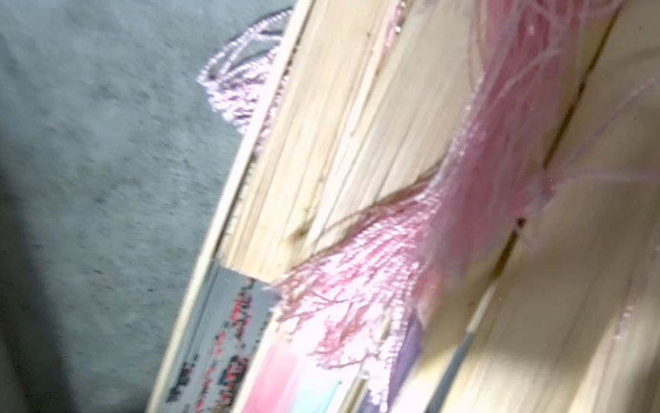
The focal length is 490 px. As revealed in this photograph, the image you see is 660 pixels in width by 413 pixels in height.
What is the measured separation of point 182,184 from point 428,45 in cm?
9.8

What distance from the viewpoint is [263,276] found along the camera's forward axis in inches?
5.56

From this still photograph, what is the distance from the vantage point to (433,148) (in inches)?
4.40

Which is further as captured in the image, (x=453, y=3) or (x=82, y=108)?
(x=82, y=108)

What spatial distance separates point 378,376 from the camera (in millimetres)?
116

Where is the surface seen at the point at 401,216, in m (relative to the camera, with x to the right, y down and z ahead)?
(0.017, 0.002, 0.112)

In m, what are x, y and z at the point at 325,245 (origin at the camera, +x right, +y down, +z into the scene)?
(0.000, 0.009, 0.124)

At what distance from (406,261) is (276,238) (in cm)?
4.1

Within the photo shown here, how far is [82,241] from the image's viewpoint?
20.1cm

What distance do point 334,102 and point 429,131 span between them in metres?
0.03

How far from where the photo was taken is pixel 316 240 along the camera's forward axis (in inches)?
5.00

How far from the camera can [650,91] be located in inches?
3.75

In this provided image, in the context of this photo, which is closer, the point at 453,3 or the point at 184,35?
the point at 453,3

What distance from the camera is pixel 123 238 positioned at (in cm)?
19.5

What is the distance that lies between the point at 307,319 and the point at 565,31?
0.292 ft

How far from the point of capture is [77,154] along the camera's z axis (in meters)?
0.19

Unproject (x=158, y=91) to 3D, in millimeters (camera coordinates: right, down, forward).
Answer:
(-48, -31, 168)

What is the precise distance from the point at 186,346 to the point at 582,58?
14.4 centimetres

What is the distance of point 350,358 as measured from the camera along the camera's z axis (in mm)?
120

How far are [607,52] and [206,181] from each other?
0.405ft
